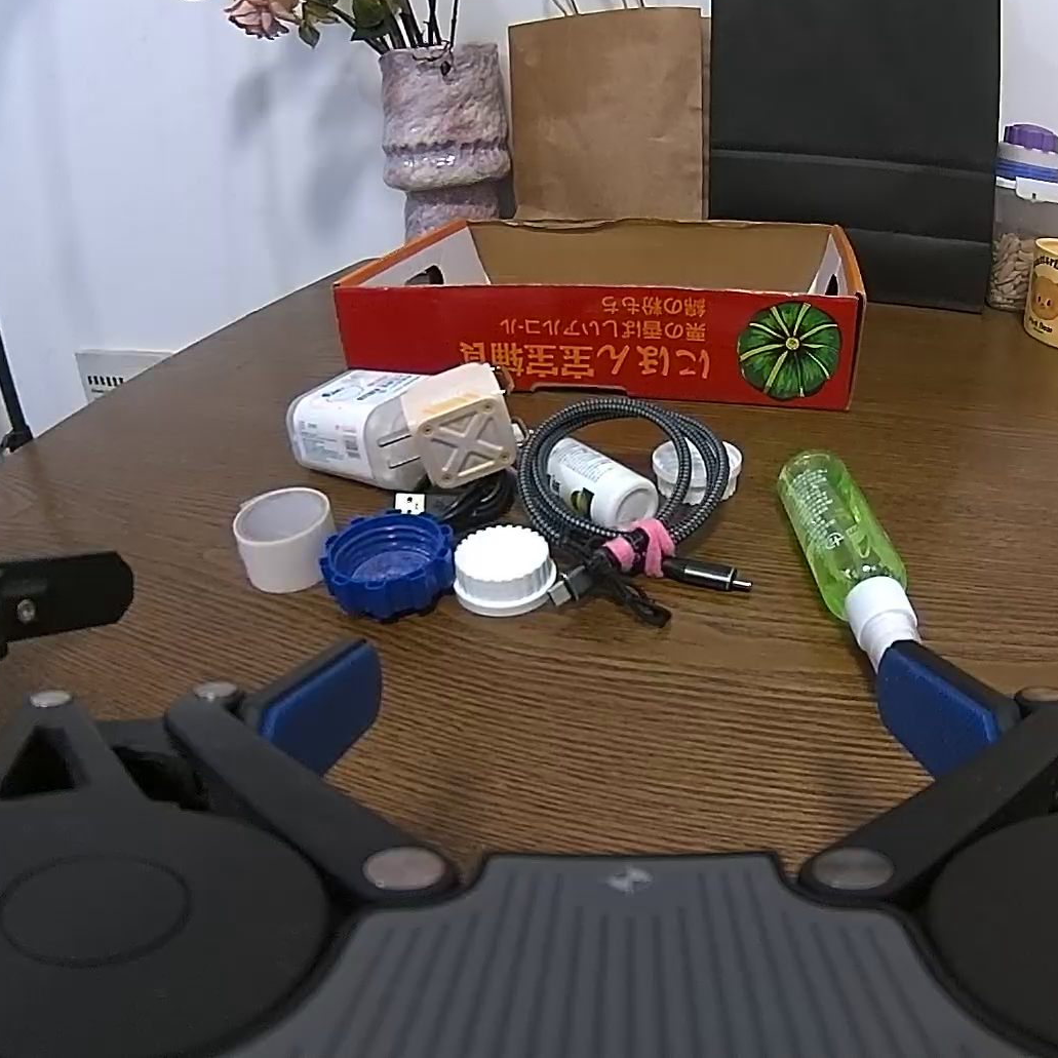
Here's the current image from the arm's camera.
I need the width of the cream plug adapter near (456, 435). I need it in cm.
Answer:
4.5 cm
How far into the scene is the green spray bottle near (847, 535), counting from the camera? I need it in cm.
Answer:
27.4 cm
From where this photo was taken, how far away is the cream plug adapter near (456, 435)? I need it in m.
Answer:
0.321 m
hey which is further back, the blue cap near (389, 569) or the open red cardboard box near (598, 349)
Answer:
The open red cardboard box
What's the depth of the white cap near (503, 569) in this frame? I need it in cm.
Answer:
28.4 cm
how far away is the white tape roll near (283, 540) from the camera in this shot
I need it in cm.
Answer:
28.6 cm
